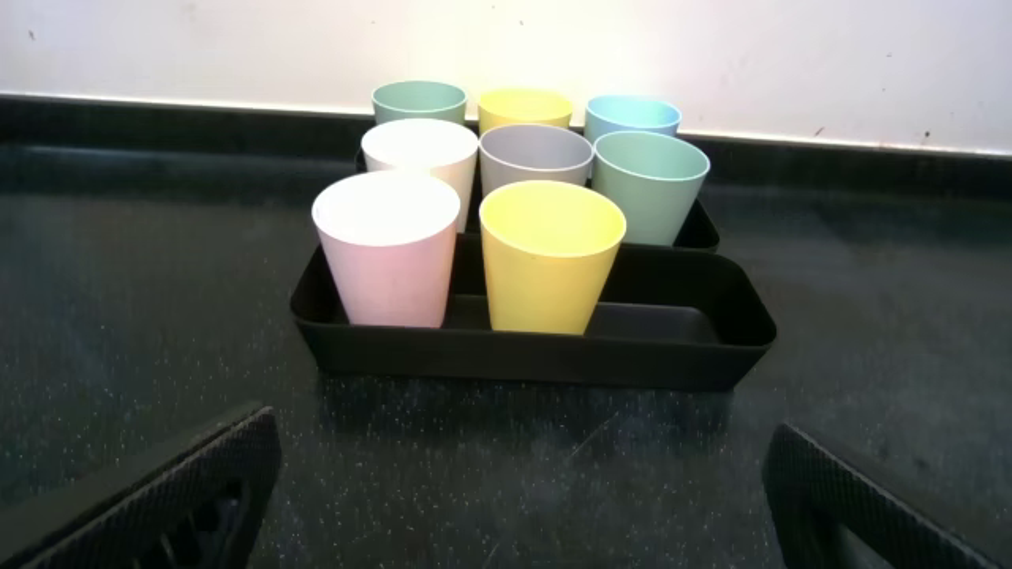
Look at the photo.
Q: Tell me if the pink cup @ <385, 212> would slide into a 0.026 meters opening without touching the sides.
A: no
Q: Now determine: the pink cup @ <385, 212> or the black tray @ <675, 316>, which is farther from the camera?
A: the black tray
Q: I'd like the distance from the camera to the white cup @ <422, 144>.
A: 0.347 meters
